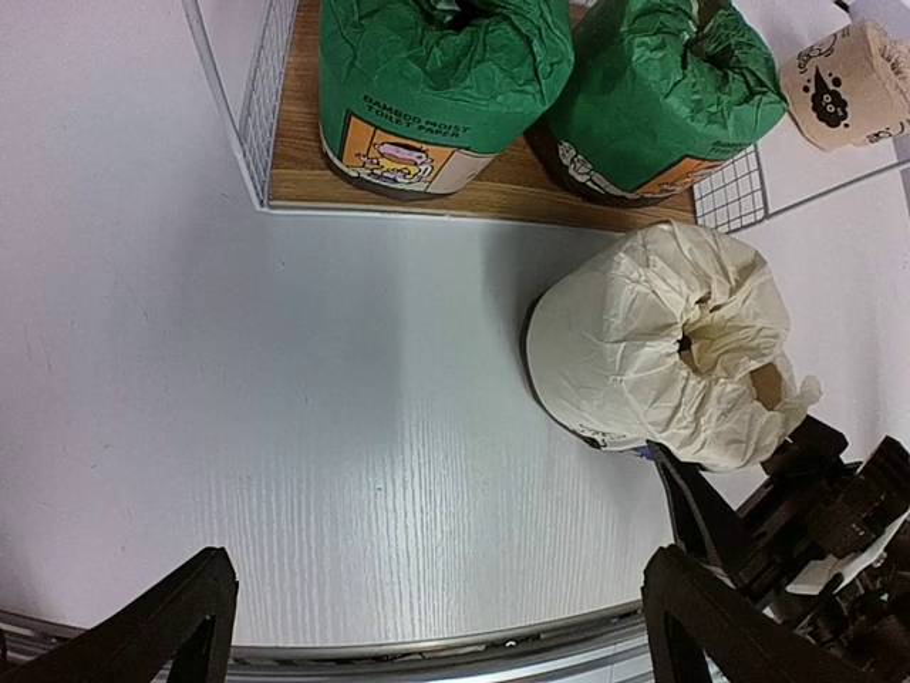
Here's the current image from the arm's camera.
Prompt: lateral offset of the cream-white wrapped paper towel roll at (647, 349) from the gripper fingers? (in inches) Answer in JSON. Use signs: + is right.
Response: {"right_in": 3.2}

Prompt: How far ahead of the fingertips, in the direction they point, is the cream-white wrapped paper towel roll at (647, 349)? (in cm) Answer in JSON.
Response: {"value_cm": 10.1}

